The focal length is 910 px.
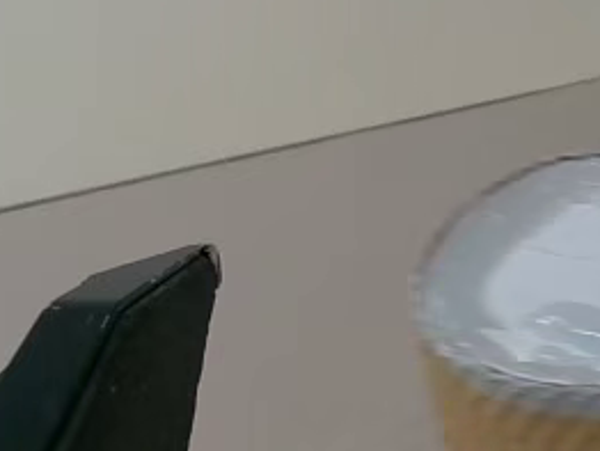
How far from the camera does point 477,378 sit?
12.0 centimetres

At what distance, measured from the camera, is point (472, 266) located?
132 mm

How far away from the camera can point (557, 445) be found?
0.392 feet

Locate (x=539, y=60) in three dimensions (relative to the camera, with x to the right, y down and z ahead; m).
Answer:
(0.088, -0.061, 0.326)

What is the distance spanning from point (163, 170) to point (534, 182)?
0.230 metres

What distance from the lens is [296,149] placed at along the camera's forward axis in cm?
33.5

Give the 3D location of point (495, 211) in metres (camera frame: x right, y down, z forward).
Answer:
(0.031, -0.002, 0.140)

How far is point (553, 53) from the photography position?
1.072 ft

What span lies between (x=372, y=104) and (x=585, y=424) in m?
0.238

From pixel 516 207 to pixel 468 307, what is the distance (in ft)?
0.072

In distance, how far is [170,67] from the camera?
1.386ft

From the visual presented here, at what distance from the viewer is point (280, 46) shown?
404mm

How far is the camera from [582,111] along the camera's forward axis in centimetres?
29.4

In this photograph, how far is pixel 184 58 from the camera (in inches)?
16.71

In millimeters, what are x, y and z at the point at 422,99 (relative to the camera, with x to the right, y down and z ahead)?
(45, -46, 331)
